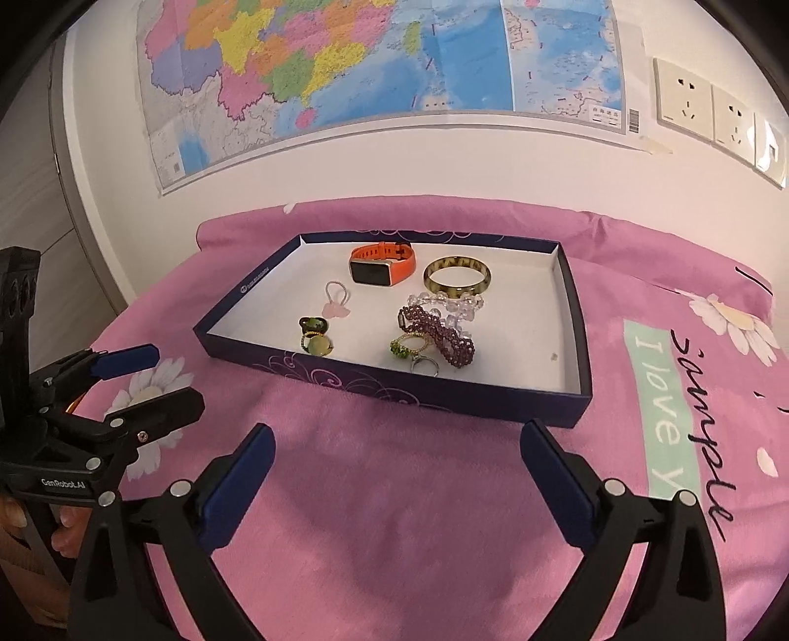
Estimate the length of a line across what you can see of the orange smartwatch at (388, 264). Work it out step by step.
True size ≈ 6.3 cm
Edge pixels: (348, 264), (415, 264)
Size in pixels = 415 - 348 = 67 px
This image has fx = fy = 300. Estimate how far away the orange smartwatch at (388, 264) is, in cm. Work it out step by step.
Depth = focal length × true size / size in pixels = 300 × 6.3 / 67 = 28.2 cm
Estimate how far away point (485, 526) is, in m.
0.120
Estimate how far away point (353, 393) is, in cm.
19.3
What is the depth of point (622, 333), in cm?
19.4
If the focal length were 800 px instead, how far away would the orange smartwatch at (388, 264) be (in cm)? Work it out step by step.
Depth = focal length × true size / size in pixels = 800 × 6.3 / 67 = 75.2 cm
